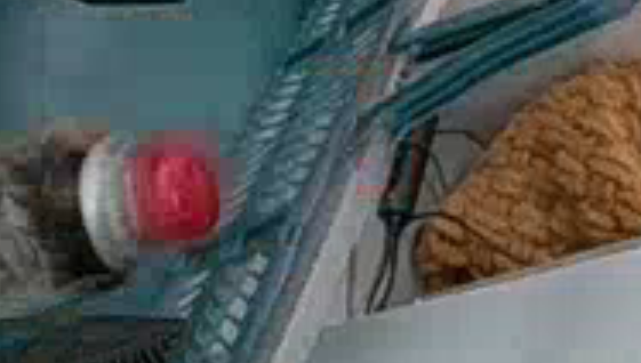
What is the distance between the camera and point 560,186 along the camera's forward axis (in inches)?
39.07

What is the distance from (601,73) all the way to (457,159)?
32.9 centimetres

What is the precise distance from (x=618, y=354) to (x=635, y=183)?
0.792m

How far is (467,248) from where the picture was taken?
3.517ft

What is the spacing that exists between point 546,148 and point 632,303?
2.838 ft

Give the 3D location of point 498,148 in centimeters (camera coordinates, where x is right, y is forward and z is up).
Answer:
(27.4, 111.4, 5.0)

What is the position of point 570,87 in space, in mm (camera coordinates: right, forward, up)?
(371, 1058, 140)

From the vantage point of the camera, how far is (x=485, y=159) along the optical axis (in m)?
1.141

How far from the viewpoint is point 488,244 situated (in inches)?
41.39

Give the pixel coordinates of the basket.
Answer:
(361, 5)

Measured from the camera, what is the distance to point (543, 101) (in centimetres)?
107.4

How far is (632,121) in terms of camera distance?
1007 millimetres

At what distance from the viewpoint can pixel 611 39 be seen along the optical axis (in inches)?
41.32

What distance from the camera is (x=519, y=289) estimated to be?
24.0 cm
